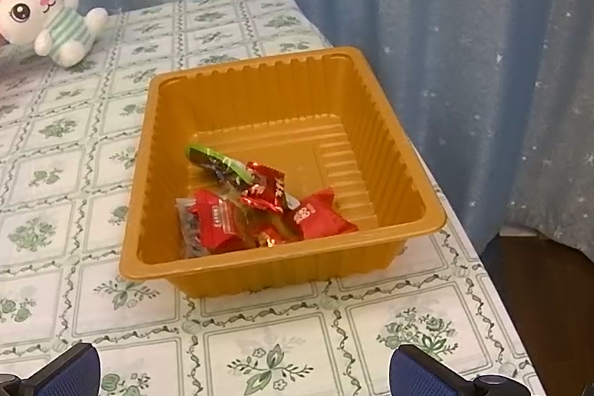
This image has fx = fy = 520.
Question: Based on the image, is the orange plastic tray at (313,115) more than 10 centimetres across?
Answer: yes

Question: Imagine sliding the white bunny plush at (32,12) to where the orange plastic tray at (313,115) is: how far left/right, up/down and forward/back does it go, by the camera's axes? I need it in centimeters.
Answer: 36 right / 18 down / 11 back

